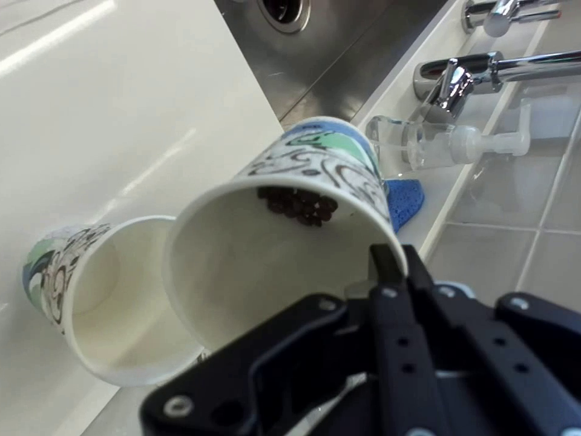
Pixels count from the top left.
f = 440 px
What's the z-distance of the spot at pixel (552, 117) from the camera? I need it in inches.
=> Close to 21.4 inches.
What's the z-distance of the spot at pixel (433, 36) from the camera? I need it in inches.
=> Close to 25.7 inches.
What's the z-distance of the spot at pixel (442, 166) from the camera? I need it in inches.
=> Close to 19.9 inches.
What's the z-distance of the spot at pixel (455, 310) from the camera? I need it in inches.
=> Close to 4.6 inches.
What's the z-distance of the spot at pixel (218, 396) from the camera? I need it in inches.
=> Close to 3.5 inches.
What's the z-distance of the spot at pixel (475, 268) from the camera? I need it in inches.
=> Close to 17.0 inches.
